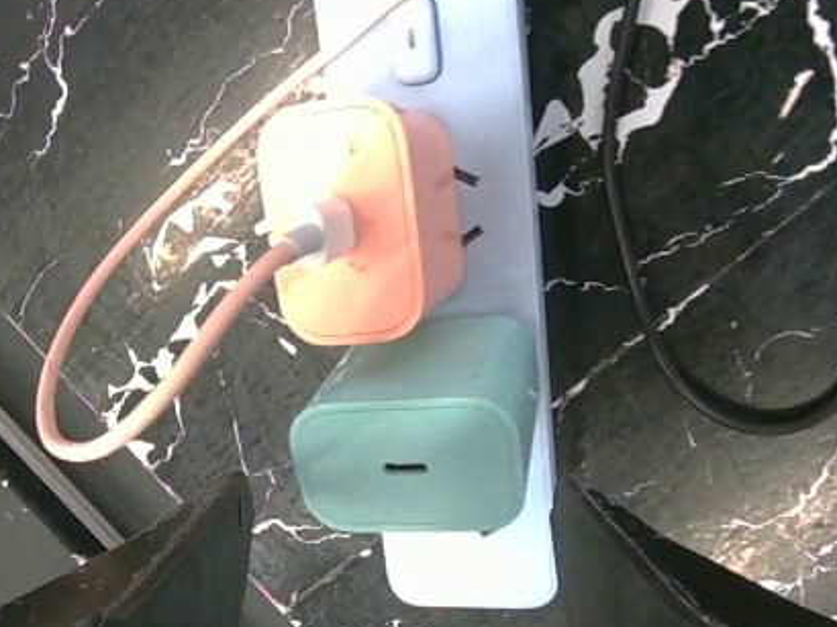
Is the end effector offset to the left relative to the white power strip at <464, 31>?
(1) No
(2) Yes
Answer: 2
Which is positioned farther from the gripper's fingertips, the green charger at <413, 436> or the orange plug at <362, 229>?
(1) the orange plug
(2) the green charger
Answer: 1
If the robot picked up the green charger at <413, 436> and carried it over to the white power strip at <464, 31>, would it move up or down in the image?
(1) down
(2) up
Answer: 2
